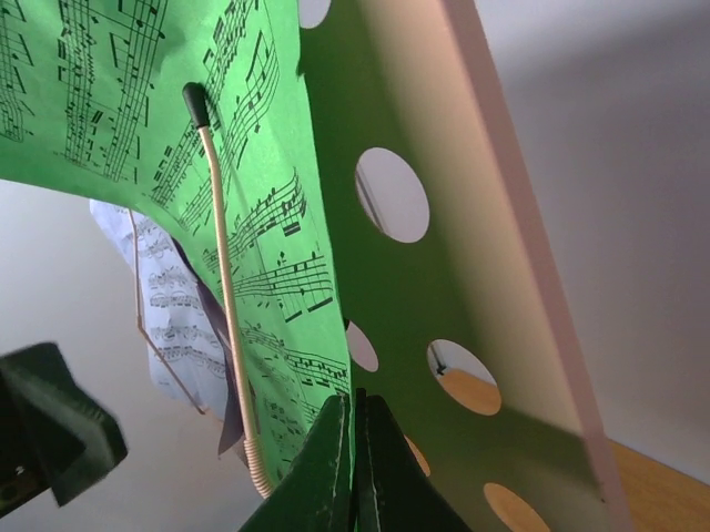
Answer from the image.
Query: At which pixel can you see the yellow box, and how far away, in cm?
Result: Not found
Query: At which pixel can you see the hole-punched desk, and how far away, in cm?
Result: (488, 222), 7.1 cm
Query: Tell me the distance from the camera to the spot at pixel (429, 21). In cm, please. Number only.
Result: 6.3
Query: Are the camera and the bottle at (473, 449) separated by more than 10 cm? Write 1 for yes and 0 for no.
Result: Not in frame
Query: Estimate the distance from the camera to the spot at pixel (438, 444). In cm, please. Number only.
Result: 12.0
